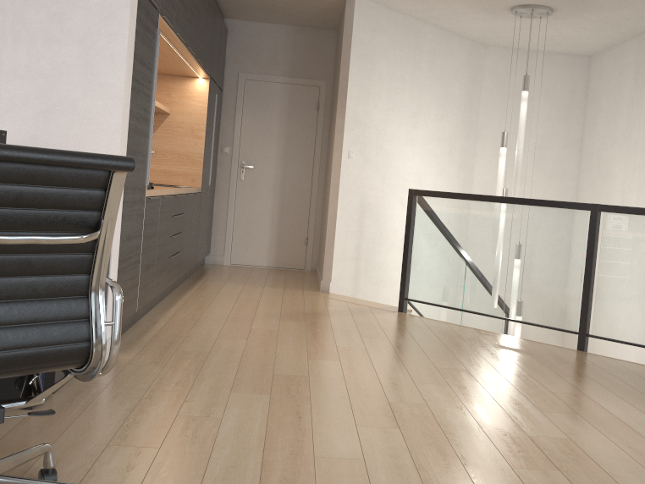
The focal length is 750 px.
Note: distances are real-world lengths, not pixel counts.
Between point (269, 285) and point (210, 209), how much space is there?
1436 mm

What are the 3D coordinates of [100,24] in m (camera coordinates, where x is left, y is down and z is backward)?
(1.09, -1.07, -3.71)

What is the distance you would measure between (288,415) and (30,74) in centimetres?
208

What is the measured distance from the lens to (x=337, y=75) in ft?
24.1

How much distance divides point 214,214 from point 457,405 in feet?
17.4

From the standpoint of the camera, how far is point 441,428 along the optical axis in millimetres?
3130

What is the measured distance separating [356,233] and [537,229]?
2132 mm

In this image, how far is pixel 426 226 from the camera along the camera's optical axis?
19.5 ft

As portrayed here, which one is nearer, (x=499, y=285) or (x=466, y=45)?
(x=499, y=285)

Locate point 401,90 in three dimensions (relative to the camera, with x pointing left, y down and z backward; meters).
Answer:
(-0.78, -1.49, -7.30)

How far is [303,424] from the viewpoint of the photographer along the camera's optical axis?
3053 millimetres

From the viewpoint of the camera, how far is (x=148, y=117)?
173 inches

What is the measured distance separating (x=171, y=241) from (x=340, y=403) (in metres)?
2.65

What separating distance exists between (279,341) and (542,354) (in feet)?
5.58

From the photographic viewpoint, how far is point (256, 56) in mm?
8242

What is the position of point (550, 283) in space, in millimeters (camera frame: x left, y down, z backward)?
(-1600, 294, -5213)

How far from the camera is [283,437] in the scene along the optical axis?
287 cm

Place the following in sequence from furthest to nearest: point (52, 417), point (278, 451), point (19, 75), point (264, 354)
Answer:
point (264, 354)
point (19, 75)
point (52, 417)
point (278, 451)

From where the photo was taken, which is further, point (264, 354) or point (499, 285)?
point (499, 285)

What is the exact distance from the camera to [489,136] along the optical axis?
8.40 m

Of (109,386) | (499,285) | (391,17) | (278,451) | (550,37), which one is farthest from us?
(550,37)

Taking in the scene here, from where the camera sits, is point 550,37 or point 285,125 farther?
point 285,125

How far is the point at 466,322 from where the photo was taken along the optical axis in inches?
270
